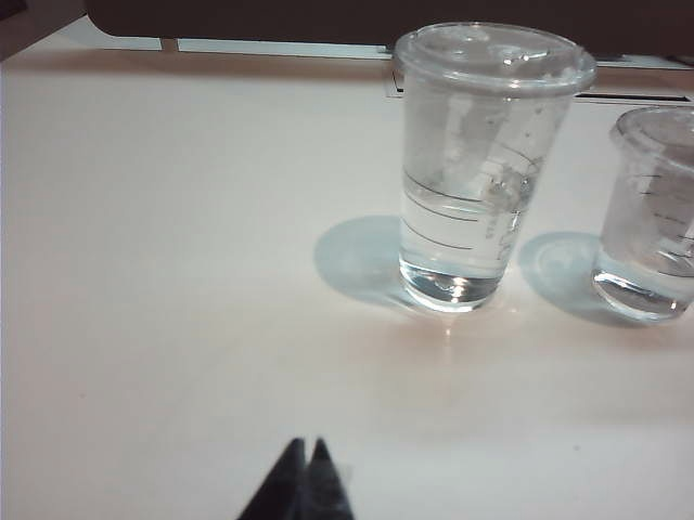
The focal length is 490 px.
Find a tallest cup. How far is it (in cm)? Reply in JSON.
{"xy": [485, 174], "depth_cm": 24.3}
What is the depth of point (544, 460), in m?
0.23
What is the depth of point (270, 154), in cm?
46.9
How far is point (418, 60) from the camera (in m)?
0.23
